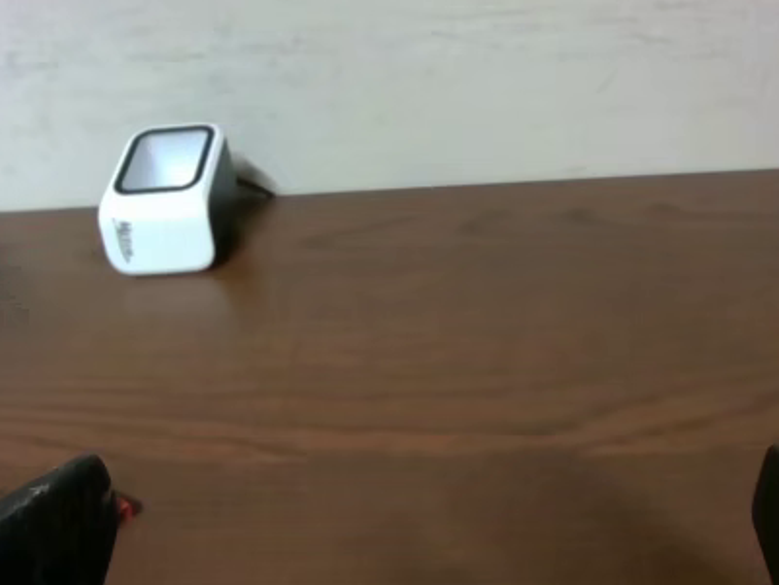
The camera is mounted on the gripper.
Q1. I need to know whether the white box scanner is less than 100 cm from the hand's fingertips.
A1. Yes

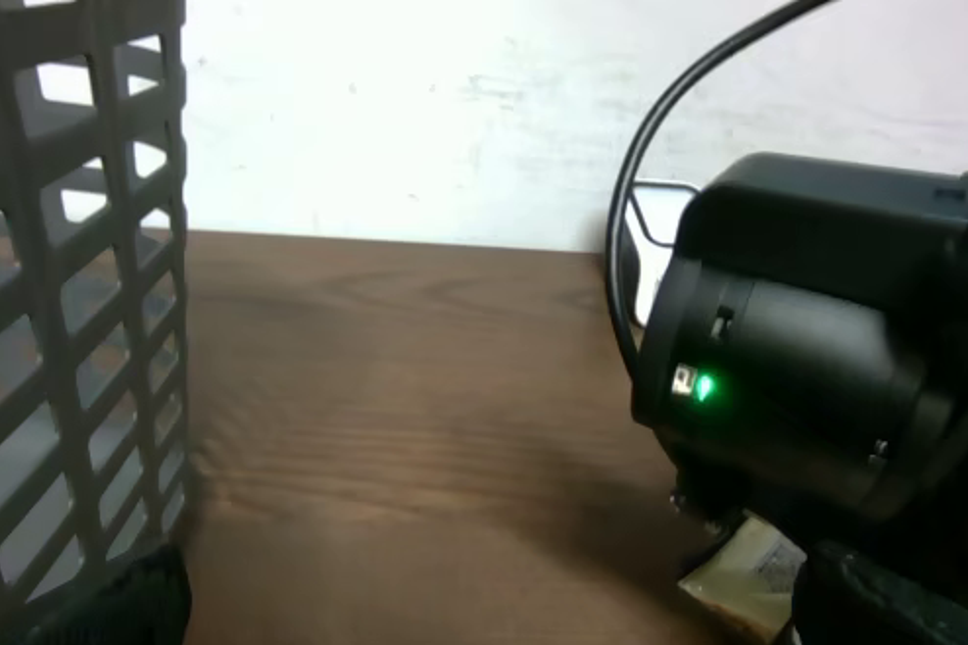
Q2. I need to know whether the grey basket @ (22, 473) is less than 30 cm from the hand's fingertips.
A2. Yes

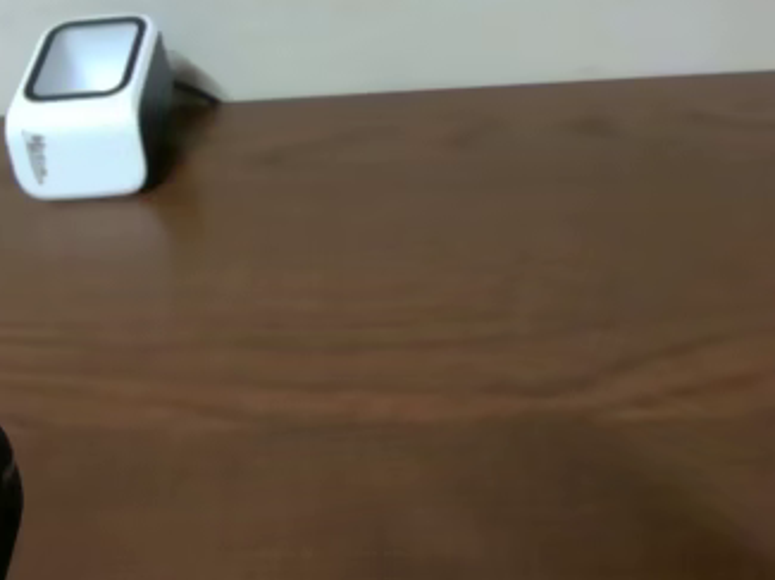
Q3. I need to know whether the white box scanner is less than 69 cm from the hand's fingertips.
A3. Yes

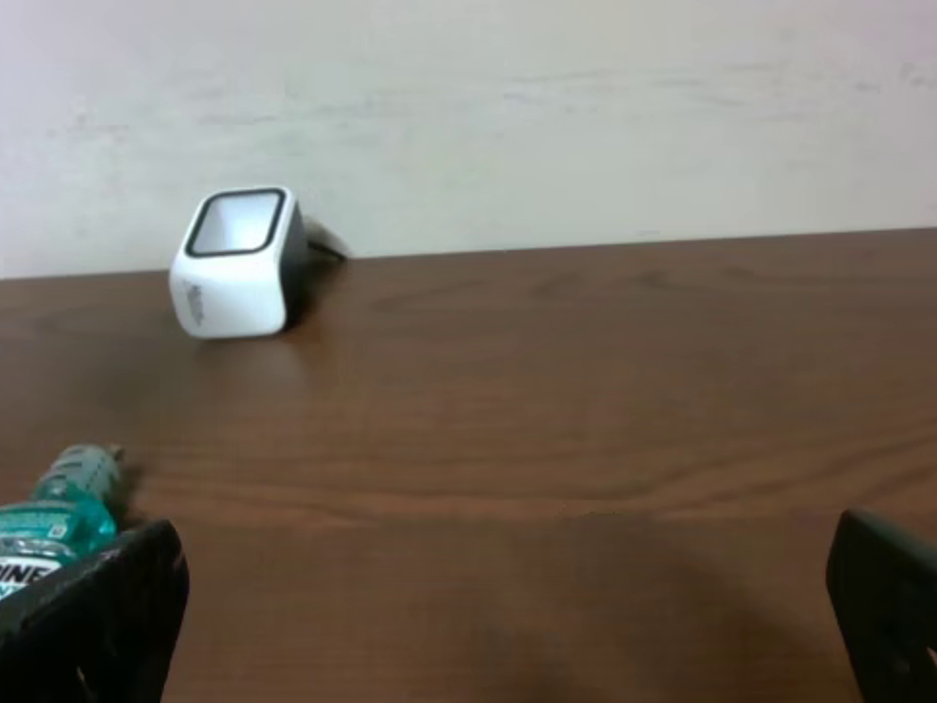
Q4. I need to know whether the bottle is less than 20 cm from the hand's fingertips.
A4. No

